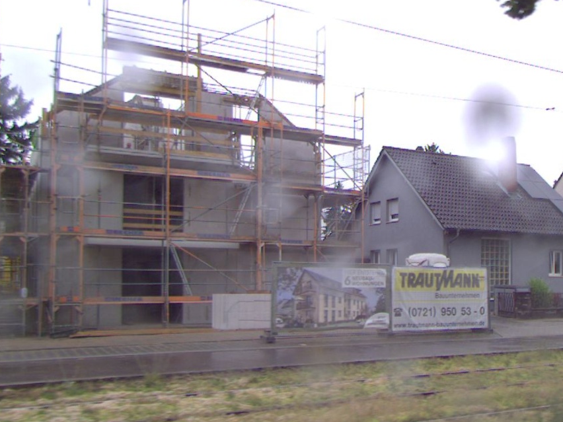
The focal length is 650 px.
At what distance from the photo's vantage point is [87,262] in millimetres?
23392

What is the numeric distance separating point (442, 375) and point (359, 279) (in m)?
7.61

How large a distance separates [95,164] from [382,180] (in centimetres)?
1646

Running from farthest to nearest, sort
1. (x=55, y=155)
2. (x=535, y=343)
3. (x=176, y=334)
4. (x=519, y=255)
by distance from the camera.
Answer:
(x=519, y=255), (x=55, y=155), (x=176, y=334), (x=535, y=343)

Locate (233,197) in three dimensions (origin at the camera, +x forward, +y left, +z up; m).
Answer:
(25.39, 1.74, 0.49)

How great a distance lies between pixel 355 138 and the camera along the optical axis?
26.4 meters

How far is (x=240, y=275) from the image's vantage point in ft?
83.2

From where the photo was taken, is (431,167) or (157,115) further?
(431,167)

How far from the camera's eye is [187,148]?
76.8 ft

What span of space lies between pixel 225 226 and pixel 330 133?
555 centimetres

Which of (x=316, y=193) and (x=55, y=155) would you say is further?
(x=316, y=193)

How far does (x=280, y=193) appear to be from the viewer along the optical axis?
26.3 metres

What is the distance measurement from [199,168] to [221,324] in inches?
219

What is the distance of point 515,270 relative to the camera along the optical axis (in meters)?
30.1

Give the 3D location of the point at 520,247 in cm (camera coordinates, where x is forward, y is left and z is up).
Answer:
(3025, -1154, -163)

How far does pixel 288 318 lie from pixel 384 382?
7.47 meters

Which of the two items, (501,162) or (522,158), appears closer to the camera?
(501,162)

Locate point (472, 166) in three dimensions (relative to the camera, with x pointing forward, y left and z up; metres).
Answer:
(33.74, -10.10, 2.32)

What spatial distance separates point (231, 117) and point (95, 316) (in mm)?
7936

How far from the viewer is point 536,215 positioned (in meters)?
30.8

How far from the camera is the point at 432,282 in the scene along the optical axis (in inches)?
726

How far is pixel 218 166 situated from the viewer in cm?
2518

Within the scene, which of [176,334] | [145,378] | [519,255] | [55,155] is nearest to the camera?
[145,378]
